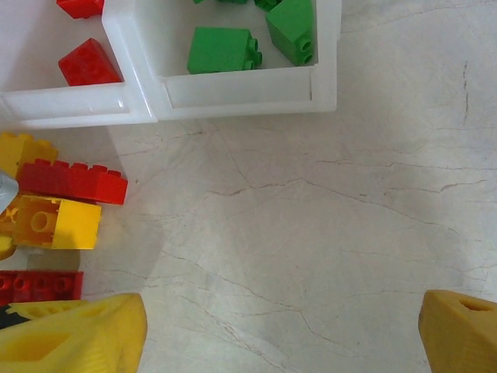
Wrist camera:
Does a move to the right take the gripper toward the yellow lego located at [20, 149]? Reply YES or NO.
NO
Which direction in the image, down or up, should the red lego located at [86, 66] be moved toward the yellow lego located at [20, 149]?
down
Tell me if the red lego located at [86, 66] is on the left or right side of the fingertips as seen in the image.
left
